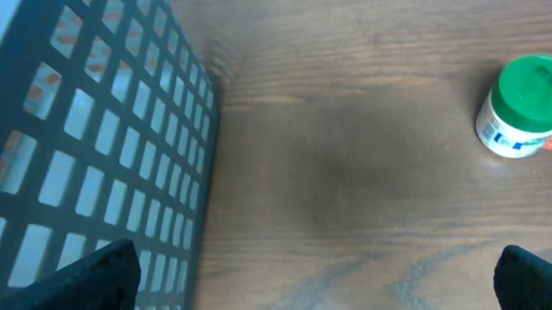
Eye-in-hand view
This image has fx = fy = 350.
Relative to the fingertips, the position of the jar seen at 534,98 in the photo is higher.
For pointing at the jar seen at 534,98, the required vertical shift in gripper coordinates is down.
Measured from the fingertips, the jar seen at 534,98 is 27 cm away.
